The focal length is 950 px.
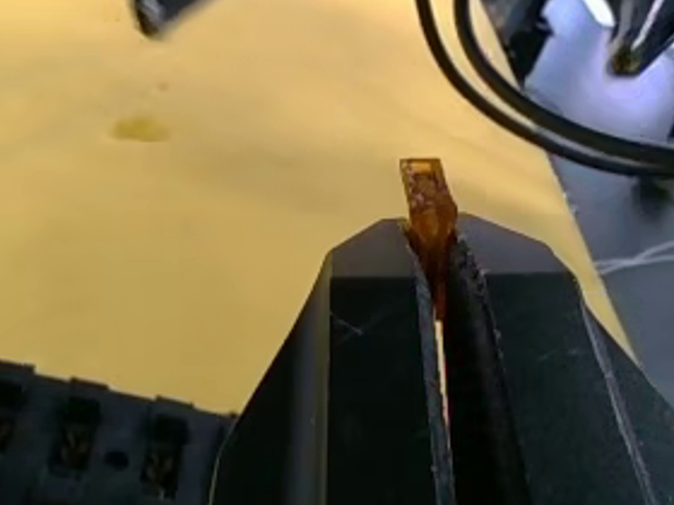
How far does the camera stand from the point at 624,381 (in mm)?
70

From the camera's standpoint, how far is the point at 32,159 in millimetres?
287

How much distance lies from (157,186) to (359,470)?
24.0 centimetres

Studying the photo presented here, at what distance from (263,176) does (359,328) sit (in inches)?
9.60

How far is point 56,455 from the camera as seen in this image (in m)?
0.181

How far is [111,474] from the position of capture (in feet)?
0.589

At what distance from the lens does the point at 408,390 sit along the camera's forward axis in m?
0.068

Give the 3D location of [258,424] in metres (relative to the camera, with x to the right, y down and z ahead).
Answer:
(-0.006, 0.012, 0.069)

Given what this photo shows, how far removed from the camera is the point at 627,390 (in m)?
0.069

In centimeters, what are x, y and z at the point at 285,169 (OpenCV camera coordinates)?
(-1.7, -2.8, 32.1)

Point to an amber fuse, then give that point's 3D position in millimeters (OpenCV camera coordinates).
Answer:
(427,205), at (9, -5, 96)

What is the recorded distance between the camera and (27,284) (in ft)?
0.810

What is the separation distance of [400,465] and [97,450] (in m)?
0.131

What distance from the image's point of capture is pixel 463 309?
7.9cm
